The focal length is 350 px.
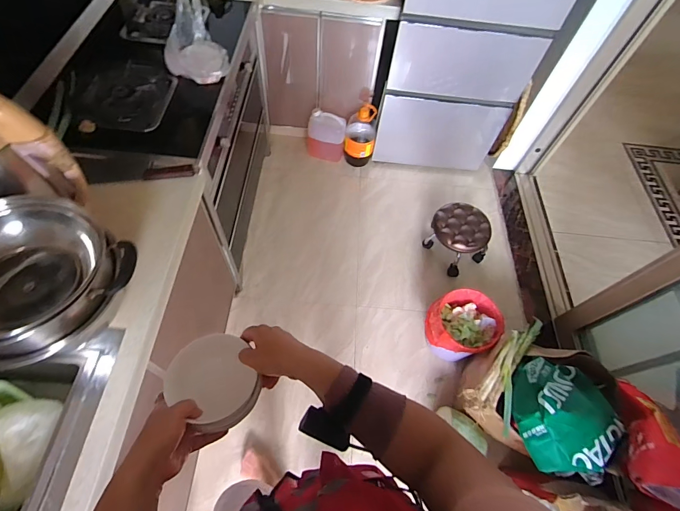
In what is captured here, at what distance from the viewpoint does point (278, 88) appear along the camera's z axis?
1775 mm

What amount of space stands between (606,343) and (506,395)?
1.794 feet

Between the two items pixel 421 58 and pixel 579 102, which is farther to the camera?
pixel 421 58

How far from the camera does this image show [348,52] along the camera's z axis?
1.627 m

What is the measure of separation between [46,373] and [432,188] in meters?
1.759

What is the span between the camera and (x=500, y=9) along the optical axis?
1572 millimetres

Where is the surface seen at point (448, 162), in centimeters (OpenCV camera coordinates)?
(61.0, -52.3, 198.8)

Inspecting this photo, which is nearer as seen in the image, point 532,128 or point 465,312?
point 465,312

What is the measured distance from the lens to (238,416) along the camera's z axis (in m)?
0.510

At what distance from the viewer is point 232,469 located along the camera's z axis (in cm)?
120.5

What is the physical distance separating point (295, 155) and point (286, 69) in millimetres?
469

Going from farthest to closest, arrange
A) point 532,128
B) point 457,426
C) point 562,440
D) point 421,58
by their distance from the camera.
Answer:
1. point 421,58
2. point 532,128
3. point 457,426
4. point 562,440

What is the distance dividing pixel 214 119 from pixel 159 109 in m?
0.153

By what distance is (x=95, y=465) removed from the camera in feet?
1.934

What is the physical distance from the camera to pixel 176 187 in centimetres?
83.8

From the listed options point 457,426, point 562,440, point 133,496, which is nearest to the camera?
point 133,496

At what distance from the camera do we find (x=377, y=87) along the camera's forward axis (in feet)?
5.497

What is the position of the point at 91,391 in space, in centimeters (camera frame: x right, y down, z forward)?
(-44.9, 24.7, 64.1)

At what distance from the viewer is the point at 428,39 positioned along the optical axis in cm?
216.7

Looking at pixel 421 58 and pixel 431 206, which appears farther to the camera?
pixel 421 58

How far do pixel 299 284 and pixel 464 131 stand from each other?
4.140ft

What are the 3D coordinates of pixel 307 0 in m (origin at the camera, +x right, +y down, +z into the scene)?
(-0.129, -1.017, 1.412)

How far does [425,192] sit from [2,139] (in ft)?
5.616
